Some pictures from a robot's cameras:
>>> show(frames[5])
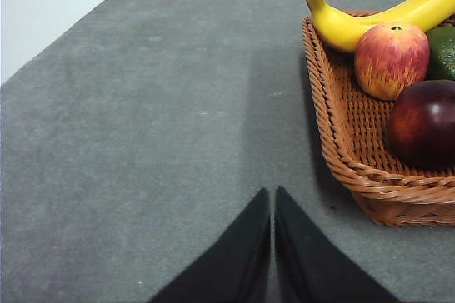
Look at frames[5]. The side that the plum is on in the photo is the right.
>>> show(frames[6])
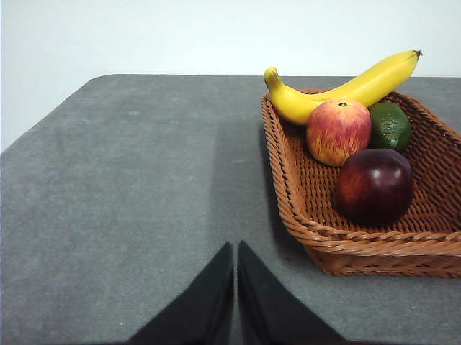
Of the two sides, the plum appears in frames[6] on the right.
